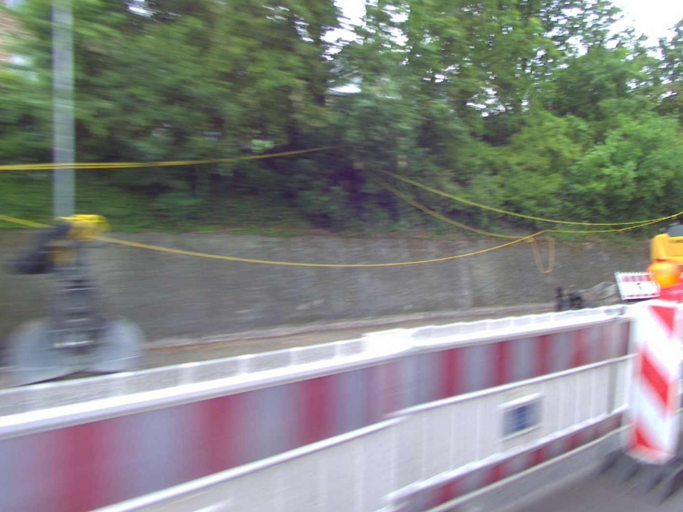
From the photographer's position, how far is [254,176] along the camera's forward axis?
34.1ft

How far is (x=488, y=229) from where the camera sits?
14791mm

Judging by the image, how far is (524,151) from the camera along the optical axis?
1568 cm

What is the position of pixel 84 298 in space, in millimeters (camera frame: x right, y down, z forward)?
(-3649, 582, 7190)

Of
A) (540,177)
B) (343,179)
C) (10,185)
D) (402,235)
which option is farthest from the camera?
(540,177)

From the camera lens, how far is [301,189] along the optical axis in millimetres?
11322

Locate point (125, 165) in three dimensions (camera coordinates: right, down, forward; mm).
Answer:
(-3856, -1566, 8970)

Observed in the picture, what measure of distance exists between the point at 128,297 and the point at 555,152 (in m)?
13.4

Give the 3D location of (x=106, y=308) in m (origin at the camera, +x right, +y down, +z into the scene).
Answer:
(-4.05, 0.88, 8.71)

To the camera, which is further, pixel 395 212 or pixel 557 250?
pixel 557 250

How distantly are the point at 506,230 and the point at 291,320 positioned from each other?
7.98 m

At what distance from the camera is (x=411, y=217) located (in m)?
13.4

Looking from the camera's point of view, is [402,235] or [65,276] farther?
[402,235]

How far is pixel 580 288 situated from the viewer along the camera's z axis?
48.0 ft

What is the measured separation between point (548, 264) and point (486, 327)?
5.38 m

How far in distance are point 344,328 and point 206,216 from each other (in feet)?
12.6

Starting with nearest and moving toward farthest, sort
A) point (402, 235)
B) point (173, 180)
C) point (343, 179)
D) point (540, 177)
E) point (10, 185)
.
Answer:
point (10, 185) < point (173, 180) < point (343, 179) < point (402, 235) < point (540, 177)

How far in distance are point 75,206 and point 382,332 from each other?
6.37 metres

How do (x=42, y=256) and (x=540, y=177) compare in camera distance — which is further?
(x=540, y=177)

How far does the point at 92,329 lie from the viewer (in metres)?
7.21

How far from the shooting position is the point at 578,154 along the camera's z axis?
17793mm

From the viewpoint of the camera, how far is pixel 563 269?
15.6 metres

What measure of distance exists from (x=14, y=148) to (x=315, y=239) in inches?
229
